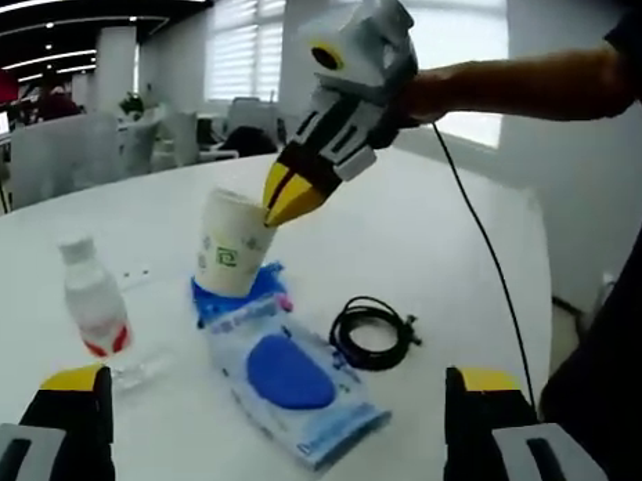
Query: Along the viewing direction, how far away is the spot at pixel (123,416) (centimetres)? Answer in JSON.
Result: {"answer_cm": 21.3}
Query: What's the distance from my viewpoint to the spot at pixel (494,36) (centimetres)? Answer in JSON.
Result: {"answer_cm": 159.0}
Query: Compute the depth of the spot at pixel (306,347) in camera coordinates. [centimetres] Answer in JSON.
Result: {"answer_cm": 34.1}
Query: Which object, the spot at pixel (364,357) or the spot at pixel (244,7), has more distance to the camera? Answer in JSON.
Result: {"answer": "spot at pixel (244,7)"}
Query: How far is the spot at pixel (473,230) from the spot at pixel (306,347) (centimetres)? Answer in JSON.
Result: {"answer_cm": 62.4}
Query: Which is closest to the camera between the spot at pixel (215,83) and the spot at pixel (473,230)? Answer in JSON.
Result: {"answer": "spot at pixel (473,230)"}
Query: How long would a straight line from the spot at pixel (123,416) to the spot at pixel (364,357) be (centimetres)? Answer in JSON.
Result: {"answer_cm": 28.3}
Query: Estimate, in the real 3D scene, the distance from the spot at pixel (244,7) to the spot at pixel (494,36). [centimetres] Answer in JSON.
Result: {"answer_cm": 334.3}
